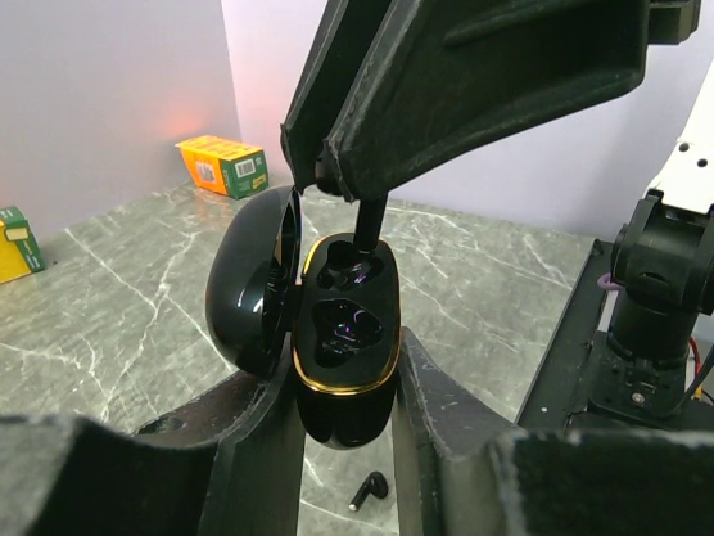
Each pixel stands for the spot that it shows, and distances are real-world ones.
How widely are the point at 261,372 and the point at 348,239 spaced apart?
44 mm

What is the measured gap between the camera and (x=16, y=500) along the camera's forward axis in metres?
0.032

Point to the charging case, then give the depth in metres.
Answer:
[344,350], 0.111 metres

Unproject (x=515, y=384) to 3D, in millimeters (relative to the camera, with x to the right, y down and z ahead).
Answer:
(142, 104, 441)

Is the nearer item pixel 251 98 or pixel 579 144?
pixel 579 144

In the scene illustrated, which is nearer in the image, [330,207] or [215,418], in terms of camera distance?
[215,418]

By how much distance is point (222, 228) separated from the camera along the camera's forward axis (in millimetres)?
749

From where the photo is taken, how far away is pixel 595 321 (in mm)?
525

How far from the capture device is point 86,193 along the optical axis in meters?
0.795

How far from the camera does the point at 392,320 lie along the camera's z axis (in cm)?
11.5

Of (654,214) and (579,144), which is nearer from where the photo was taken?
(654,214)

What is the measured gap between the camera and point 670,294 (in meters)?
0.380

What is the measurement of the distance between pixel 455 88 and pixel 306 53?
2.664 feet

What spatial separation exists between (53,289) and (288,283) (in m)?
0.618

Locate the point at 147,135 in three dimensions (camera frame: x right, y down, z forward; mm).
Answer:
(-350, -221, 851)

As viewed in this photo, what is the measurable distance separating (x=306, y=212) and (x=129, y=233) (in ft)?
0.859

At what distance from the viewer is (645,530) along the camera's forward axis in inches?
1.14

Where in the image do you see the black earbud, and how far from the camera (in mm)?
(367,232), 120 mm

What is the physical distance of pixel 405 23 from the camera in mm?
96
